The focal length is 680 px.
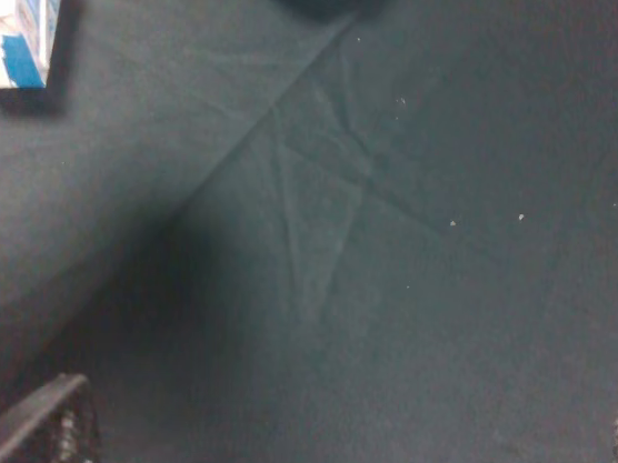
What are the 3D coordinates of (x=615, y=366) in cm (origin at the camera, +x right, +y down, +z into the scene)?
(16.1, 7.1, 35.5)

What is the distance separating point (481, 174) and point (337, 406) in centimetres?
17.0

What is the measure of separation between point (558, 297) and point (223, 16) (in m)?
0.288

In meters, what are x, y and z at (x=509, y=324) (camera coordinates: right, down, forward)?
(0.109, 0.051, 0.365)

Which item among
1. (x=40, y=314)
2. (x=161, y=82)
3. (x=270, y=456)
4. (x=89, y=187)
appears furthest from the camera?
(x=161, y=82)

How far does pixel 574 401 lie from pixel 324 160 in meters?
0.195

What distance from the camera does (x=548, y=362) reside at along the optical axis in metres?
0.355

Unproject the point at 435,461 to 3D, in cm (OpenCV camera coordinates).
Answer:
(6.1, 11.1, 32.9)

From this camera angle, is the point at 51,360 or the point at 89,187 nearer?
the point at 51,360

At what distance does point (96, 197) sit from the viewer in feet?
1.304

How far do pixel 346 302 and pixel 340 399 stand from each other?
53 mm

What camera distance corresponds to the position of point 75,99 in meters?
0.432

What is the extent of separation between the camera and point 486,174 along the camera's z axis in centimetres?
41.4

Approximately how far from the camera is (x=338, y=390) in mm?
345

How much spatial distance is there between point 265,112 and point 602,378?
250 mm

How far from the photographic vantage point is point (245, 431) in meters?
0.333

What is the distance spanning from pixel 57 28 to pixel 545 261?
13.67 inches

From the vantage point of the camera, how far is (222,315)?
363 mm

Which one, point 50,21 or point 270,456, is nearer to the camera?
point 270,456

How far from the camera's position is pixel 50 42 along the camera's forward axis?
1.469ft

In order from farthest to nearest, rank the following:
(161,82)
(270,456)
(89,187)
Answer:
1. (161,82)
2. (89,187)
3. (270,456)

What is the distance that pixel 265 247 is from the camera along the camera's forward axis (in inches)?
15.12

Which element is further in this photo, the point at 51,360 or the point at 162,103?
the point at 162,103
